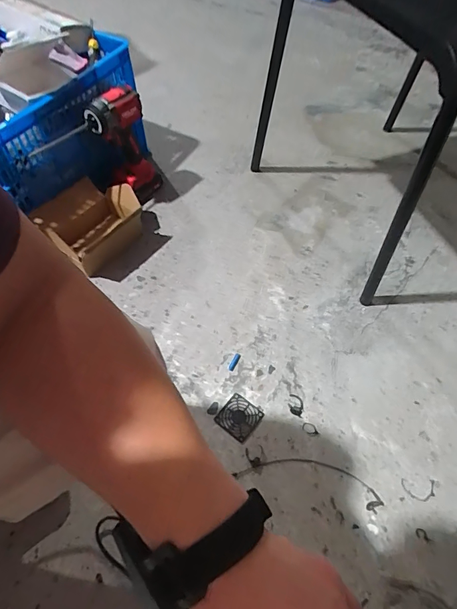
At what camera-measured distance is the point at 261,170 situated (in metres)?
1.02

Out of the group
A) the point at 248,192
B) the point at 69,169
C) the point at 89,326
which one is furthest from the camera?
the point at 248,192

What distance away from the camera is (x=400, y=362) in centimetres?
71.3

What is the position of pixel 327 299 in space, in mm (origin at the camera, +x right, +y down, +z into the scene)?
(195, -10, 789)

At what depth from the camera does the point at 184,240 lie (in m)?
0.86

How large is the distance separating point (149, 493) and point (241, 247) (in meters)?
0.67

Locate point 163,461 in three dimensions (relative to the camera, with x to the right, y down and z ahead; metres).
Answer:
(-0.038, 0.092, 0.235)

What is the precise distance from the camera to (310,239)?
881 mm

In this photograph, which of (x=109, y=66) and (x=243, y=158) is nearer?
(x=109, y=66)

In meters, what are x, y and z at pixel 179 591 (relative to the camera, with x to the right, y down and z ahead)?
(-0.028, 0.163, 0.228)

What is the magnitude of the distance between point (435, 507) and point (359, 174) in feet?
2.47

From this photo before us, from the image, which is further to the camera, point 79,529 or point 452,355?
point 452,355

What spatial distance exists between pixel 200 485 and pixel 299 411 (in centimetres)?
45.4

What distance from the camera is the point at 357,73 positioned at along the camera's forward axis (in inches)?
50.25

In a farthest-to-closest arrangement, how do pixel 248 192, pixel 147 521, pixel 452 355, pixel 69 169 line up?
1. pixel 248 192
2. pixel 69 169
3. pixel 452 355
4. pixel 147 521

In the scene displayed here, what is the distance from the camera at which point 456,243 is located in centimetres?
87.6

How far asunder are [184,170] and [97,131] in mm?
283

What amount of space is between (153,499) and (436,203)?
0.99 m

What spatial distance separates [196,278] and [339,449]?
416 millimetres

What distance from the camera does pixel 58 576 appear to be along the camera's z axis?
54.1 centimetres

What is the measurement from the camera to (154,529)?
0.23 meters

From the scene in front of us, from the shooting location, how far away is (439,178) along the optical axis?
0.99m
